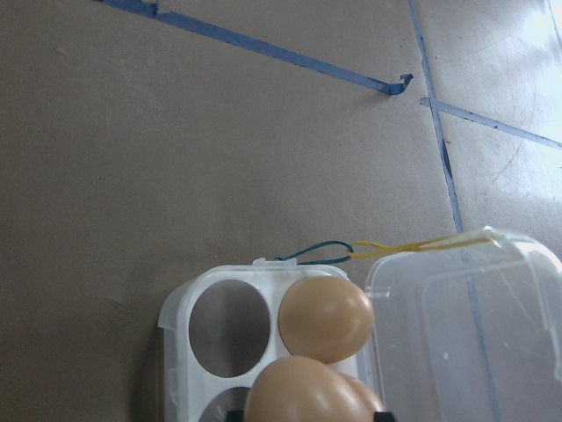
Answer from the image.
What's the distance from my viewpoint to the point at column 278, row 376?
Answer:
15.7 cm
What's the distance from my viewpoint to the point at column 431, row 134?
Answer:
38.1 cm
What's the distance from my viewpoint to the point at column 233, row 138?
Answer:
25.2 cm
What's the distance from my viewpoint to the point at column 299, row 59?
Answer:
30.4 cm
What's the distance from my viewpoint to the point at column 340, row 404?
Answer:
14.7 cm
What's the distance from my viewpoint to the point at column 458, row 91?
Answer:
43.4 cm
